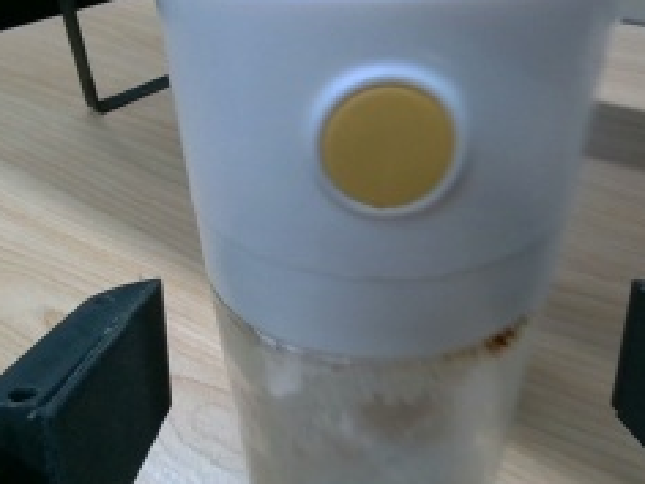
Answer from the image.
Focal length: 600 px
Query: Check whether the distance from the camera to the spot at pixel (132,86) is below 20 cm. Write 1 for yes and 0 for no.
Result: 0
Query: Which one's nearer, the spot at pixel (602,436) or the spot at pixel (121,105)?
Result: spot at pixel (602,436)
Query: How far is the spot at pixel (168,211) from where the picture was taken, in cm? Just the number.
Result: 27.9
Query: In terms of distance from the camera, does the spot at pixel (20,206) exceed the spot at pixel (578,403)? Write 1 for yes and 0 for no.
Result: 1
